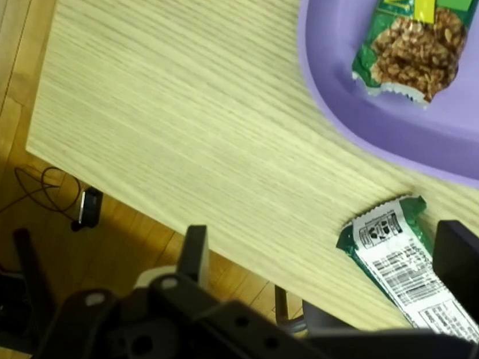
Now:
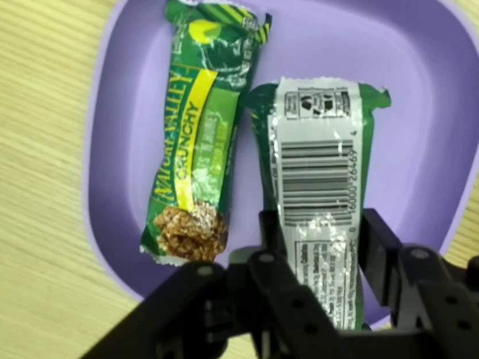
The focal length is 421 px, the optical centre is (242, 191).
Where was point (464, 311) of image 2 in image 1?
on the gripper
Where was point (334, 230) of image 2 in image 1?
out of view
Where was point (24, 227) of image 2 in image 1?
[218, 59]
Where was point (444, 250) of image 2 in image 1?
out of view
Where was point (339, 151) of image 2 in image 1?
out of view
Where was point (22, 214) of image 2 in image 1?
[218, 45]
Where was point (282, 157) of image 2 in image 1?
out of view
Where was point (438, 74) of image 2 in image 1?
out of view
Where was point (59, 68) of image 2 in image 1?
out of view
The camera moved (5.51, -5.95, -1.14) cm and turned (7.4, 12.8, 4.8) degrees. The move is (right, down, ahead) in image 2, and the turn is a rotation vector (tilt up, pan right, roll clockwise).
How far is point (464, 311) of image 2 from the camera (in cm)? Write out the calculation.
In image 1: it moves with the camera, so can't triangulate
Depth ≈ 9.1 cm
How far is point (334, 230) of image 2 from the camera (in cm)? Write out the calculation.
In image 1: out of view, so can't triangulate
Depth ≈ 15.3 cm
